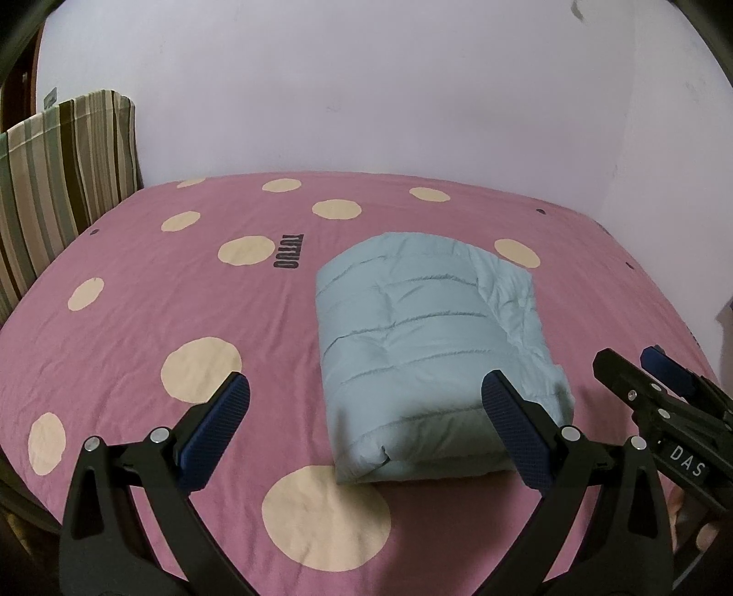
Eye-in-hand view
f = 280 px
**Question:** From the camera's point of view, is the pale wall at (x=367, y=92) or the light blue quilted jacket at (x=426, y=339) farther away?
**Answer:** The pale wall

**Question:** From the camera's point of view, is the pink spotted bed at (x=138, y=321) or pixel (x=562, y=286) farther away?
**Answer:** Pixel (x=562, y=286)

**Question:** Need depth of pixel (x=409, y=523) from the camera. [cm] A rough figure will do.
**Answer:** 17 cm

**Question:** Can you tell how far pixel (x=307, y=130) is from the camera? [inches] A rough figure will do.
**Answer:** 30 in

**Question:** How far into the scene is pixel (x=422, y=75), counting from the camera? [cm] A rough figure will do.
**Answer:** 64 cm

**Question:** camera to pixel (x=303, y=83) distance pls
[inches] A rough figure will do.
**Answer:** 25 in

